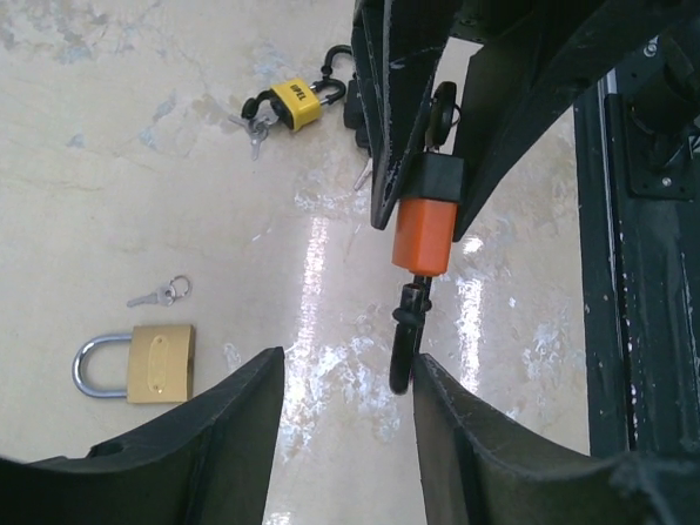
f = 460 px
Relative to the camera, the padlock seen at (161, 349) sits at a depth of 39.2 cm.
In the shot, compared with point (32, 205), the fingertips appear lower.
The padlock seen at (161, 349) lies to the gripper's left.
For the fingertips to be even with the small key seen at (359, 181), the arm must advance 30.9 cm.
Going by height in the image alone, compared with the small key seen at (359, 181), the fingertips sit lower.
